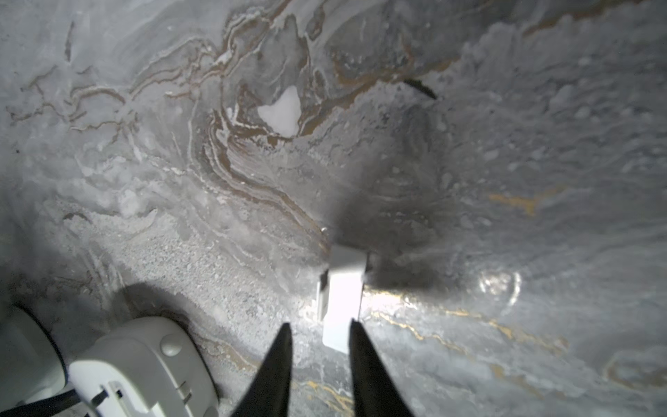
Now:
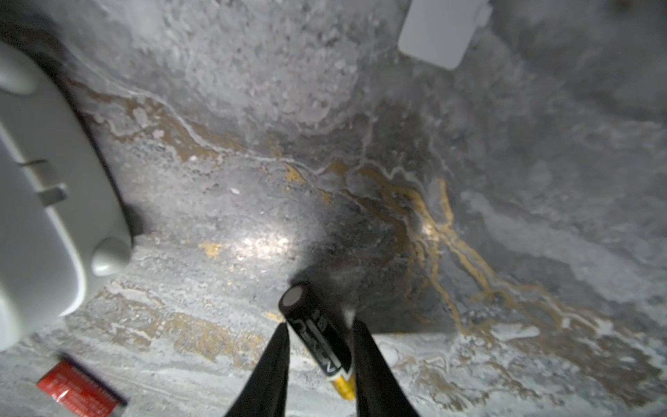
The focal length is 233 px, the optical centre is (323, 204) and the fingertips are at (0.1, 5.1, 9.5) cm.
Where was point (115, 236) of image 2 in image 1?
[212, 405]
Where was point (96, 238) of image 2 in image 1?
[203, 410]
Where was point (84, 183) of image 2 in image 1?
[198, 382]
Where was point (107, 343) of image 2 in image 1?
out of view
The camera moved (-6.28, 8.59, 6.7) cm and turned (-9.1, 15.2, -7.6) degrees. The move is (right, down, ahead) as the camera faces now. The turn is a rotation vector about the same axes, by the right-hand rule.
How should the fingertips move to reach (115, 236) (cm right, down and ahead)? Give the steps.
Match in image 1: (212, 405)
Lens distortion: small, but non-square pixels can throw off triangulation
Depth: about 8.8 cm
Right of the camera = (x - centre x) * depth / focal length = (115 - 323) * 8.8 / 233 = -7.9 cm
Down from the camera = (y - centre y) * depth / focal length = (236 - 204) * 8.8 / 233 = 1.2 cm
From the fingertips = (right, down, depth) - fingertips = (-7.9, 1.2, 8.8) - (0.1, 5.1, 9.5) = (-8.0, -3.9, -0.7) cm
If I closed now, would that point be between the fingertips? no
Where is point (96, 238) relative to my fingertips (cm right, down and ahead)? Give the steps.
Match in image 1: (203, 410)
Lens distortion: small, but non-square pixels can throw off triangulation
Depth: about 8.2 cm
Right of the camera = (x - centre x) * depth / focal length = (96 - 323) * 8.2 / 233 = -8.0 cm
Down from the camera = (y - centre y) * depth / focal length = (238 - 204) * 8.2 / 233 = 1.2 cm
From the fingertips = (right, down, depth) - fingertips = (-8.0, 1.2, 8.2) - (0.1, 5.1, 9.5) = (-8.1, -3.9, -1.3) cm
If I closed now, would that point be between the fingertips? no
